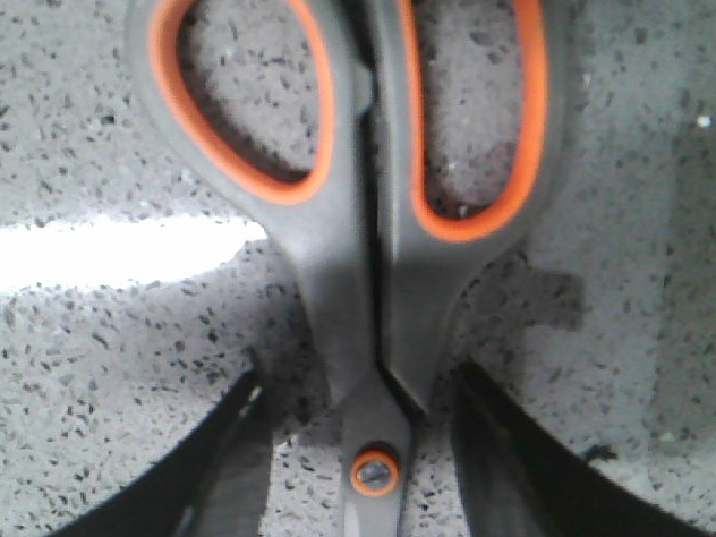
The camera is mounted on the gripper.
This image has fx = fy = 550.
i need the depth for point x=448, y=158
0.112m
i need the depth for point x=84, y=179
0.115m
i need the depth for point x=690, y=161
0.114m
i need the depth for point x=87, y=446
0.131m
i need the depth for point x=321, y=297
0.113m
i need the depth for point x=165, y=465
0.082m
